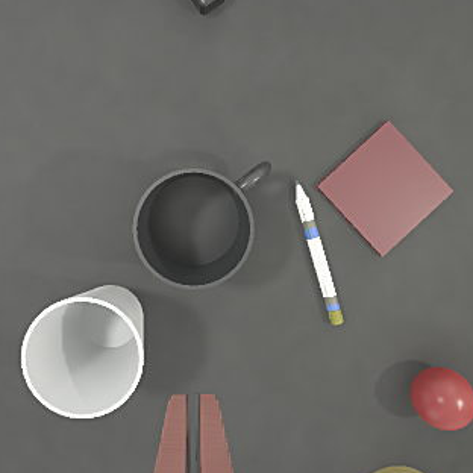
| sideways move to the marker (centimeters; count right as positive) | 12 |
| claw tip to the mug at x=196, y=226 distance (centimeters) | 32 |
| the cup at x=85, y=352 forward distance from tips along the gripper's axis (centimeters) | 22 |
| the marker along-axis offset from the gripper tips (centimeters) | 27 |
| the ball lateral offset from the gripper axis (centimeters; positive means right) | 21 |
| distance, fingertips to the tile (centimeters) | 37 |
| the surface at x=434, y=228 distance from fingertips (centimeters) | 40 |
